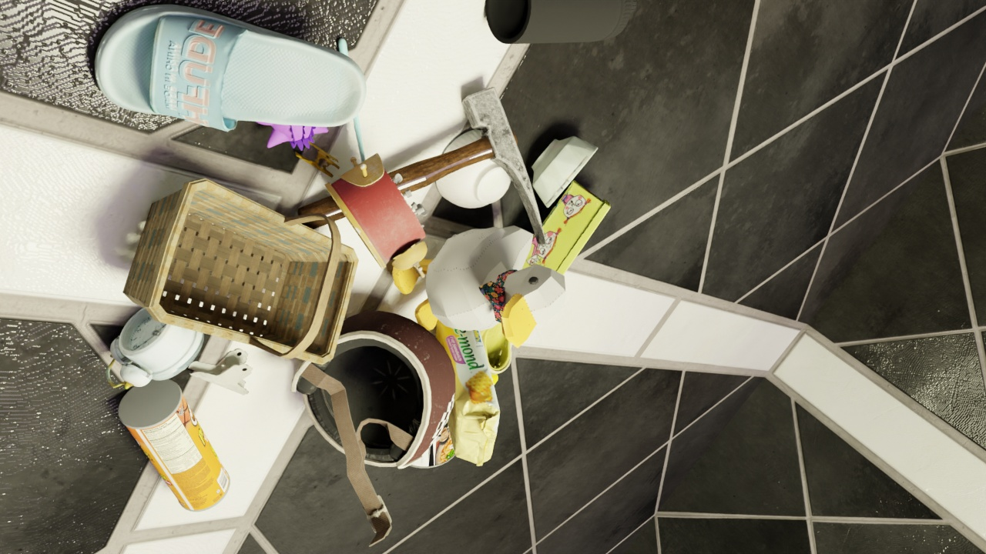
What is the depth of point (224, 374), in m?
0.94
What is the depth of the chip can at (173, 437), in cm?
94.7
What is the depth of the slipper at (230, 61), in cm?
67.1
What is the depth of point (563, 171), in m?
1.04
